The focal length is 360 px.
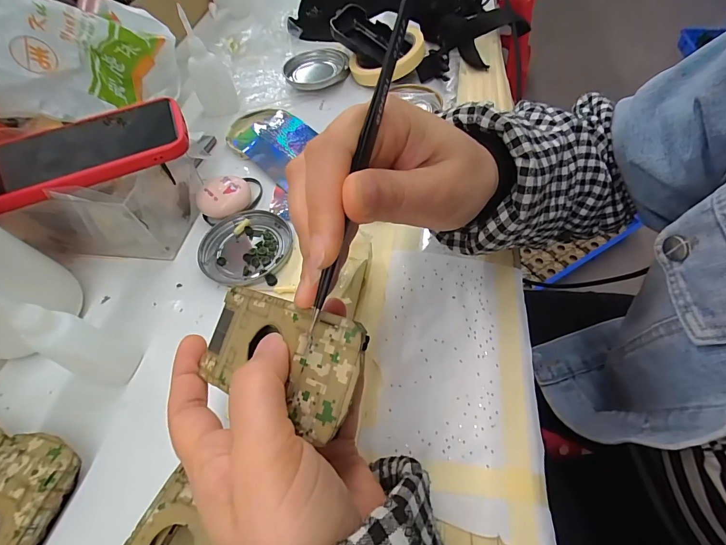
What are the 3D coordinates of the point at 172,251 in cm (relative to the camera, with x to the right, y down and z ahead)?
(-17.0, -1.9, 33.4)

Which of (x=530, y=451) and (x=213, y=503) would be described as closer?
(x=213, y=503)

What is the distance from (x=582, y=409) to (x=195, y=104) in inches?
21.95

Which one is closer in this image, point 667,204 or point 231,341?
point 231,341

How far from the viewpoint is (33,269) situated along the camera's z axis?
28.0 cm

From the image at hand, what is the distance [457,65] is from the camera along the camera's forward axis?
475mm

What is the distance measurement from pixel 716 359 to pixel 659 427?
0.226 feet

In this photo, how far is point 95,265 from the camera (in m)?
0.334

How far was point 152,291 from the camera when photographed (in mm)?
314

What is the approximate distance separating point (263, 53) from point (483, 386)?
550 mm

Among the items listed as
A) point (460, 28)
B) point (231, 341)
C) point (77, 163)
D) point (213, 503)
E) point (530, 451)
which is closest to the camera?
point (213, 503)

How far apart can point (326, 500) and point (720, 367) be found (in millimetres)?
231

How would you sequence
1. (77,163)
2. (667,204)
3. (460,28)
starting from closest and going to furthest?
(667,204) → (77,163) → (460,28)

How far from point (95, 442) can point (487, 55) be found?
613mm

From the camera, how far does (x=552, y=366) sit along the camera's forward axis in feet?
1.363

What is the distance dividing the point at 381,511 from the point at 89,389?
0.252 meters

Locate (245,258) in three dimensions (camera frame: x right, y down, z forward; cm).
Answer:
(-10.0, -1.2, 31.9)

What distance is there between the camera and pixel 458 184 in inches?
6.35

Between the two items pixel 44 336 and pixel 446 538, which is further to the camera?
pixel 44 336

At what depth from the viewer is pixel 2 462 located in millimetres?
225

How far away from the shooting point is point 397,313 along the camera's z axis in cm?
28.0

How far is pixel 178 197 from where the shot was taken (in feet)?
1.097

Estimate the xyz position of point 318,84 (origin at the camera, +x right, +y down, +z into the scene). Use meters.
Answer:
(-0.055, -0.235, 0.454)
